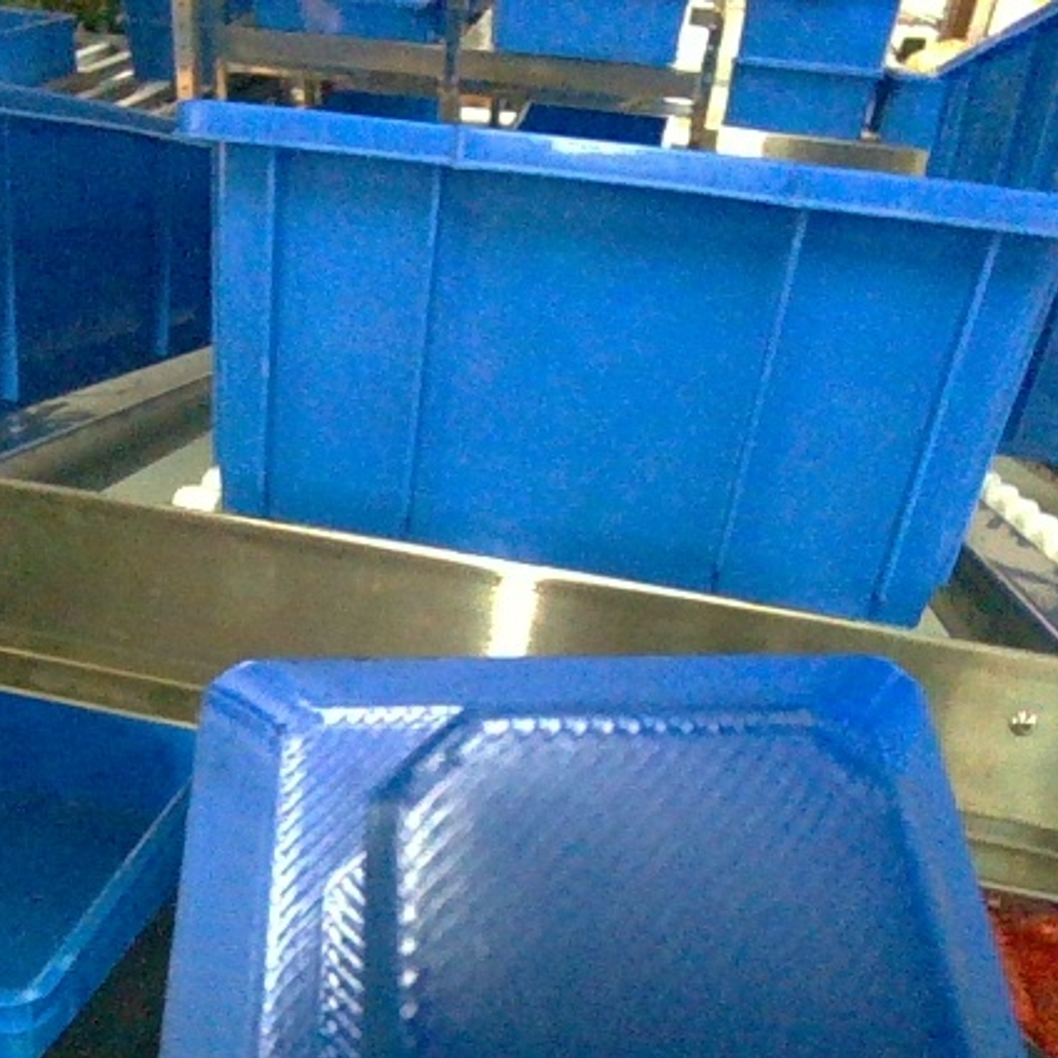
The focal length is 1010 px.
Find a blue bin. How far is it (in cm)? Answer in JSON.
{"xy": [754, 410], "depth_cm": 38.4}
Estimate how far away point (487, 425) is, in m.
0.409
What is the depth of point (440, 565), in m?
0.379
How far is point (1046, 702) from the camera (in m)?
0.360
